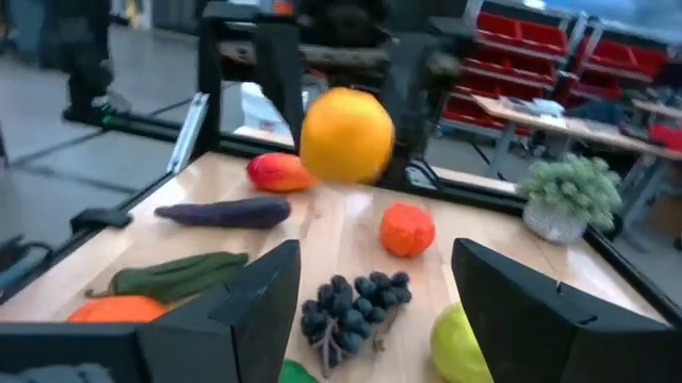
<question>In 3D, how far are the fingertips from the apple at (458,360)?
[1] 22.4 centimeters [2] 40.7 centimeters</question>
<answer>[1]</answer>
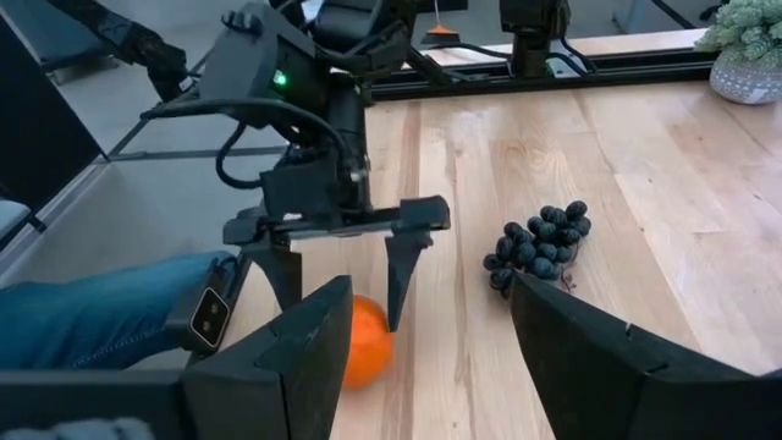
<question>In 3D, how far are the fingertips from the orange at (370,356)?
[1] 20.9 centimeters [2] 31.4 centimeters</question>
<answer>[1]</answer>
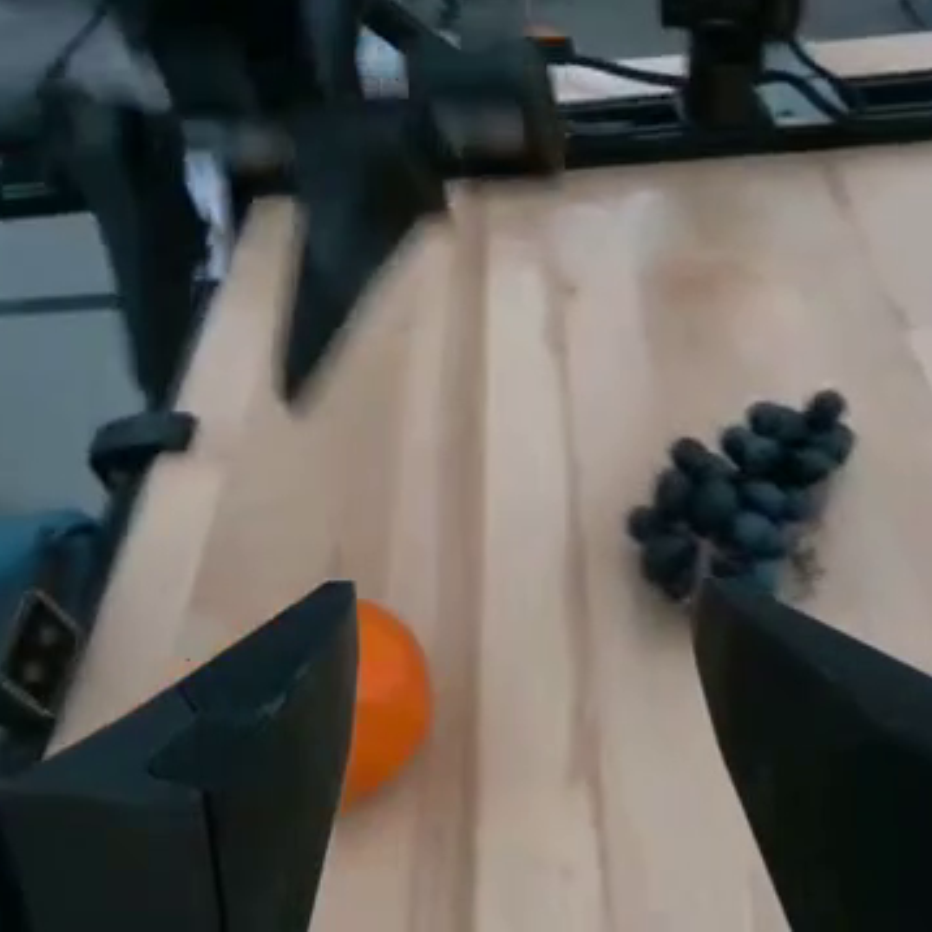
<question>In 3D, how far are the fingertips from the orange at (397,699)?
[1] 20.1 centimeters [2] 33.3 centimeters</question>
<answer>[1]</answer>
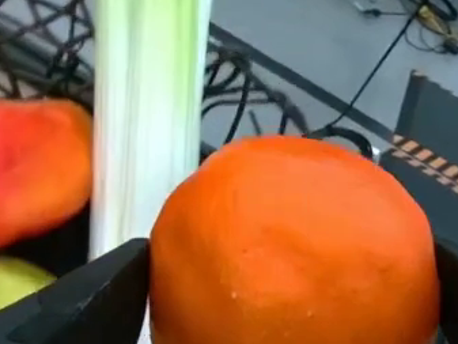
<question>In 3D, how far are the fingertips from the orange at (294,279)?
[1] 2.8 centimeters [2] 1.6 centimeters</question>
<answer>[1]</answer>
